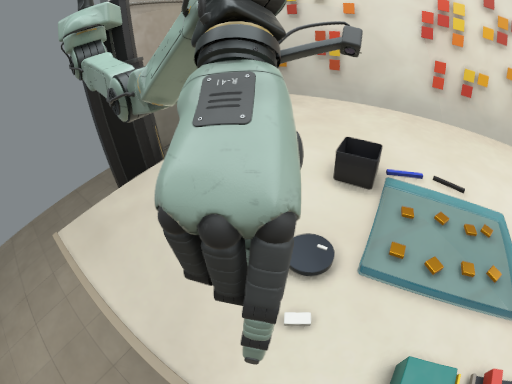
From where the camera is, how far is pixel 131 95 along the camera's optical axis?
13.84 inches

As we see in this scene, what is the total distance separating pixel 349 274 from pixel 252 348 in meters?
0.341

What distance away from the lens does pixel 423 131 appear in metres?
0.972

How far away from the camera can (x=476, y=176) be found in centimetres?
63.9

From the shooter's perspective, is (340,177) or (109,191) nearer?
(340,177)

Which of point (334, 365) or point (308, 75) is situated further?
point (308, 75)

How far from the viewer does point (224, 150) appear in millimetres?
118

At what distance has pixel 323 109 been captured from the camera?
124.5cm

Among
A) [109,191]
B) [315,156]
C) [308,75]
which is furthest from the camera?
[109,191]

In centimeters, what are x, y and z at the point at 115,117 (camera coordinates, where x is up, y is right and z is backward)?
(30.0, -56.5, -83.5)

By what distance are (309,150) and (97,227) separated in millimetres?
734

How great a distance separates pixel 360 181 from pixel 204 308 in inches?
19.97

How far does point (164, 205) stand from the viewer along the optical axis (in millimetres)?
114

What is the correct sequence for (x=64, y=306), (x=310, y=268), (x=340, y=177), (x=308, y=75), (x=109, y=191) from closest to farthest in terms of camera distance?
(x=310, y=268), (x=340, y=177), (x=64, y=306), (x=308, y=75), (x=109, y=191)

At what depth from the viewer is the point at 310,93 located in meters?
1.756

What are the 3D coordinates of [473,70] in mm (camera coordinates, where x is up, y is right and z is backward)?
(772, 1382, -964)

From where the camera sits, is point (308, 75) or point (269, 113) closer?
point (269, 113)

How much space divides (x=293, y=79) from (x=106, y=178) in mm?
2178

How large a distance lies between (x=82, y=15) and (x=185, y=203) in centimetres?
80.2

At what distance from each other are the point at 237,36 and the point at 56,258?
210.4 centimetres

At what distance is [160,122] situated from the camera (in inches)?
53.66

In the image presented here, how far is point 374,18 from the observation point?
1.175 metres

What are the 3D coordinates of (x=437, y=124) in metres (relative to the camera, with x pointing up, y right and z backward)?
(0.377, 1.014, -1.059)
